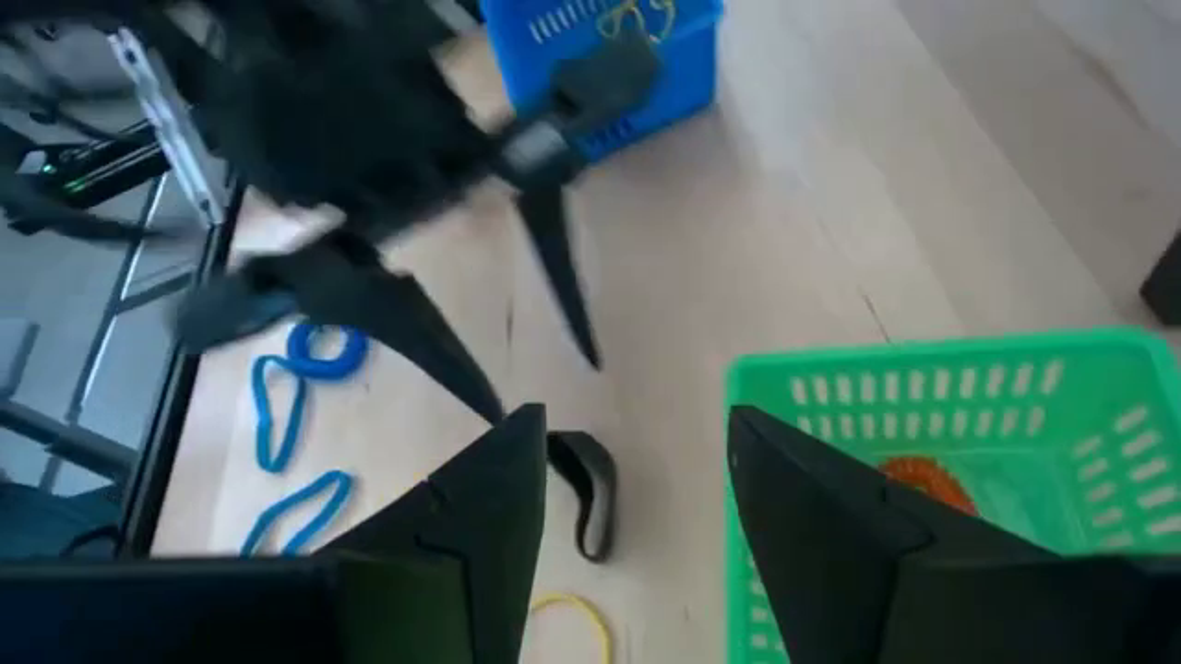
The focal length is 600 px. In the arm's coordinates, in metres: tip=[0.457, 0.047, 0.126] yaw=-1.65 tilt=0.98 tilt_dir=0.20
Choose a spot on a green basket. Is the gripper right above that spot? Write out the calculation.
Green basket: at (960, 434)
Spot straight below the gripper: (759, 566)
Gap right in the picture ≈ 0.074 m
Gap up in the picture ≈ 0.035 m
Picture right, in the arm's axes = (cos(yaw), sin(yaw)) = (cos(-1.65), sin(-1.65)) = (-0.079, -0.997)
Picture up, in the arm's axes = (-sin(yaw), cos(yaw)) = (0.997, -0.079)
Move = gap right × picture right + gap up × picture up = 0.074 × (-0.079, -0.997) + 0.035 × (0.997, -0.079) = (0.029, -0.077) m
Goal = tip + move = (0.457, 0.047) + (0.029, -0.077) = (0.486, -0.030) m
Length of the move = √(0.029² + (-0.077)²) = 0.082 m
Lined up (within 0.02 m)? 0.082 ≥ 0.02, so no
